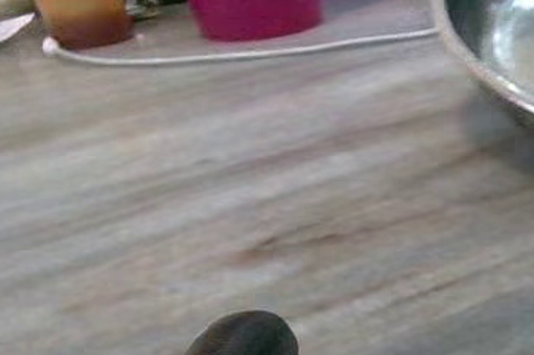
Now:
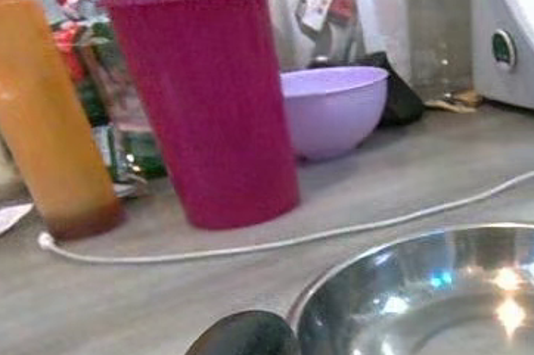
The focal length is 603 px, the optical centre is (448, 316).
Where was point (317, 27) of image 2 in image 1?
out of view
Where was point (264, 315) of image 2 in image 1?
on the gripper
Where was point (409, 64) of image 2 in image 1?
out of view
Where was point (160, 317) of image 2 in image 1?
[174, 104]
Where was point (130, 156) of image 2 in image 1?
out of view
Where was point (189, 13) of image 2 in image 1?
out of view
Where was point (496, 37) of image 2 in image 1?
out of view
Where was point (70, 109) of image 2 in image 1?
out of view
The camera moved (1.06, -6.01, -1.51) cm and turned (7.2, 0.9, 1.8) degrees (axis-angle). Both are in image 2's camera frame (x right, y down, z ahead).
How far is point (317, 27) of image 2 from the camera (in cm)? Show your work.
In image 1: out of view, so can't triangulate
Estimated depth ≈ 59.7 cm
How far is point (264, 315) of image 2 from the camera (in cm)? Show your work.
In image 1: it moves with the camera, so can't triangulate
Estimated depth ≈ 9.5 cm
